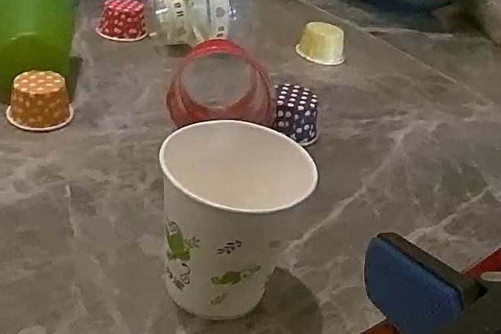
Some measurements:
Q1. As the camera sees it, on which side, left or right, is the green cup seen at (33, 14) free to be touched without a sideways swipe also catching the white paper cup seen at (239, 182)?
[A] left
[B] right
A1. A

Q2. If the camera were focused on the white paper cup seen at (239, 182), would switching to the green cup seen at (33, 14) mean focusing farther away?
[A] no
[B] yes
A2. B

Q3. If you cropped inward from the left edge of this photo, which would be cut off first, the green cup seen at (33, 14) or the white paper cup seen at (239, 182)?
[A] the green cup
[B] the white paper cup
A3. A

